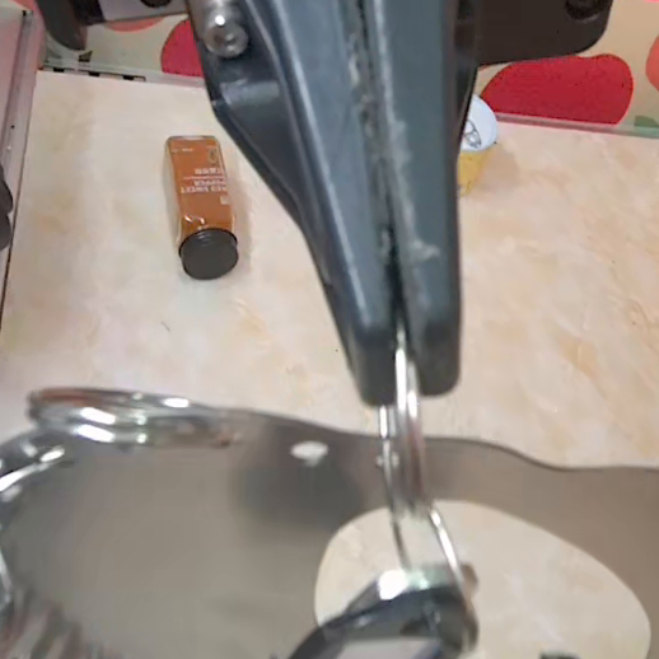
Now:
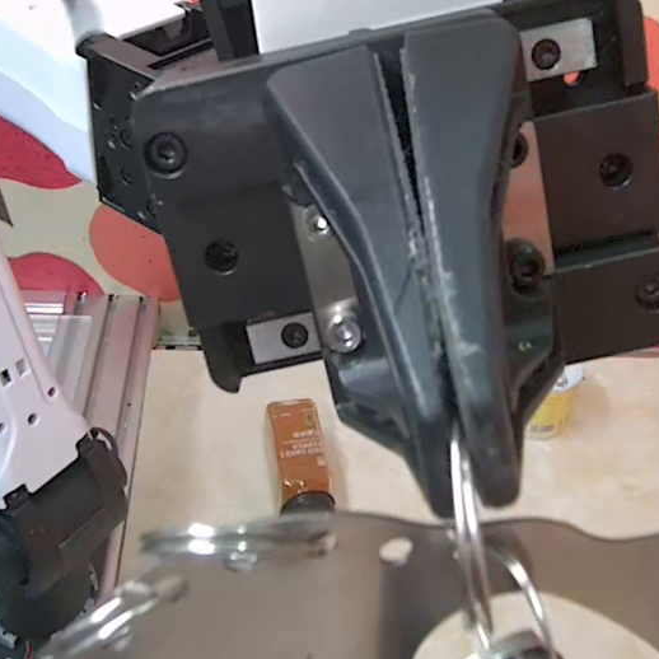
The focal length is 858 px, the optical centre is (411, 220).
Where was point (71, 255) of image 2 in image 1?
out of view
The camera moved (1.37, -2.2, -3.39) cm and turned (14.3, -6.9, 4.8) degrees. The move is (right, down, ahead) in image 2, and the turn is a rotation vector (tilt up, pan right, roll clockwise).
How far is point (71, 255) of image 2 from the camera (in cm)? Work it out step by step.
Same point in image 1: out of view, so can't triangulate
Estimated depth ~ 83.6 cm
